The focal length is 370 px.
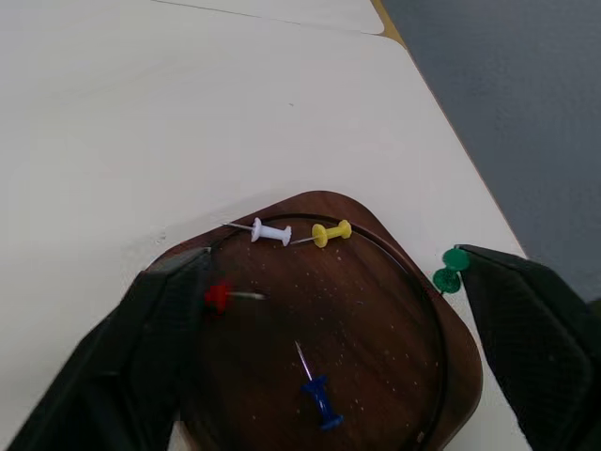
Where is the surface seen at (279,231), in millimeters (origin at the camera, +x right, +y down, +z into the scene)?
(-6, 2, 140)

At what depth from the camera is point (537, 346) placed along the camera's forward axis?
6.8cm

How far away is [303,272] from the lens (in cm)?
13.7

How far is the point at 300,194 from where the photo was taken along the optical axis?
0.156 m

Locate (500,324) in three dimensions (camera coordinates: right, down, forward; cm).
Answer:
(4.5, 2.1, 8.0)

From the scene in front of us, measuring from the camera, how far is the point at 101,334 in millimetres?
62

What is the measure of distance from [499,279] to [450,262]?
0.019 meters

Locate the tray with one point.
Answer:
[375, 329]

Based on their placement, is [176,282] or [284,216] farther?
[284,216]

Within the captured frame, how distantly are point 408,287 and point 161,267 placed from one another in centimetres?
9.6

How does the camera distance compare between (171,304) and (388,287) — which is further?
(388,287)

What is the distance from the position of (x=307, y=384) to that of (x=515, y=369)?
0.193 ft

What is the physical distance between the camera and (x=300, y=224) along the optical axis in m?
0.148

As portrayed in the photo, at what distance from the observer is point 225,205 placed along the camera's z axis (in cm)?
15.4

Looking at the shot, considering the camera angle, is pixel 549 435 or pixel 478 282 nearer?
pixel 549 435

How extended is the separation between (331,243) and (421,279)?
38 millimetres

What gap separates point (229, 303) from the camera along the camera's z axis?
4.78 inches

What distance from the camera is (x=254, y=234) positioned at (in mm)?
136

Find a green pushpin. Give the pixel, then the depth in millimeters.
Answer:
[452, 265], 98 millimeters
